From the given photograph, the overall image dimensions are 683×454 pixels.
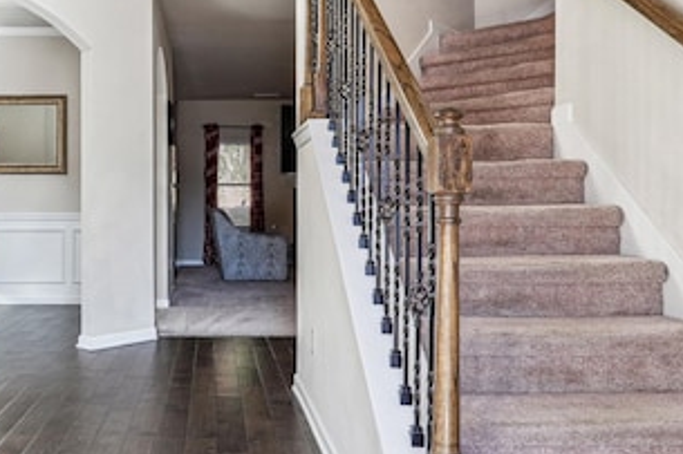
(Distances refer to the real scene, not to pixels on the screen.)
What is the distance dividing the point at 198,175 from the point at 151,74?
5.94 meters

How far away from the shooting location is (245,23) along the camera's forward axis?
6.80 meters

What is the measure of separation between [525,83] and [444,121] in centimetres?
253

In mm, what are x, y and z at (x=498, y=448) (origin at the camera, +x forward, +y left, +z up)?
(2261, -410, -583)

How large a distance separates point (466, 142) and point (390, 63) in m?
0.55

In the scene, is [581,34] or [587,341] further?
[581,34]

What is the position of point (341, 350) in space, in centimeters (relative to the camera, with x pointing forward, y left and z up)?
(294, 1, -44)

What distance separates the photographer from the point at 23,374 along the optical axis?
451cm

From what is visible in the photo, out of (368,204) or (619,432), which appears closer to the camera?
(619,432)

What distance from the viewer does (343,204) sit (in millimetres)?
3002

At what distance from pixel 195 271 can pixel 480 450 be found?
7900 mm

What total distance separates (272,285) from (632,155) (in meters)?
5.74

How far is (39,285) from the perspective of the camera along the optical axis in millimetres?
7189

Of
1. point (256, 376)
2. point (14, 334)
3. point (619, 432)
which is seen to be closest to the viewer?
point (619, 432)

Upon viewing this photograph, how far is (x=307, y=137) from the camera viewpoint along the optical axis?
11.7ft

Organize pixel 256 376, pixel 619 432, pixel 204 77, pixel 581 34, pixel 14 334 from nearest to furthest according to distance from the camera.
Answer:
pixel 619 432, pixel 581 34, pixel 256 376, pixel 14 334, pixel 204 77

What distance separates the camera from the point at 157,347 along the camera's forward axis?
206 inches

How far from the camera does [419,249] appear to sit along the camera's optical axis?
211 cm

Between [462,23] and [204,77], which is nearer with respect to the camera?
[462,23]

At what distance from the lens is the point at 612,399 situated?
252cm

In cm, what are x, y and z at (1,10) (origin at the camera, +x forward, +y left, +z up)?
(633, 291, 185)

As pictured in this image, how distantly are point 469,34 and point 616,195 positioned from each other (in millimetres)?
1871

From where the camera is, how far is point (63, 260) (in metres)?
7.20
